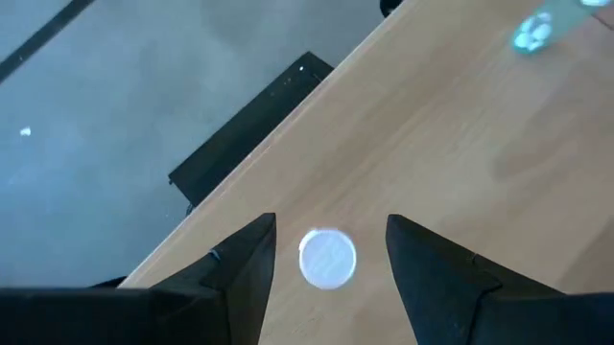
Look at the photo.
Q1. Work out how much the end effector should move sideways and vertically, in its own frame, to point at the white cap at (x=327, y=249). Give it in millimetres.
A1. 2 mm left, 25 mm down.

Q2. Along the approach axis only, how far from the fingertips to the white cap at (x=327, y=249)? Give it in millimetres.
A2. 26 mm forward.

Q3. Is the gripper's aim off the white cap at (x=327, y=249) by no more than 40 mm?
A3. Yes

